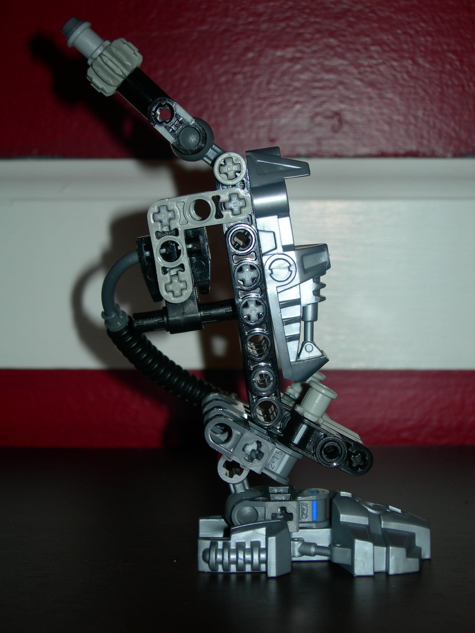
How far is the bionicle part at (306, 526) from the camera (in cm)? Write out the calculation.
Edge pixels: (199, 531), (430, 531)
True size: about 5.4 cm
Apparent size = 430 - 199 = 231 px
Focal length: about 1320 px
Depth = focal length * true size / apparent size = 1320 * 5.4 / 231 = 30.9 cm
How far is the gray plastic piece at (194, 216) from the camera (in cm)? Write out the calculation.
Edge pixels: (182, 196), (182, 302)
True size: about 2.4 cm
Apparent size = 302 - 196 = 106 px
Depth = focal length * true size / apparent size = 1320 * 2.4 / 106 = 29.9 cm
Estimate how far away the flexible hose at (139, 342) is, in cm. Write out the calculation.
Edge pixels: (113, 264), (195, 404)
True size: about 3.9 cm
Apparent size = sqrt((195 - 113)^2 + (404 - 264)^2) = 162 px
Depth = focal length * true size / apparent size = 1320 * 3.9 / 162 = 31.8 cm
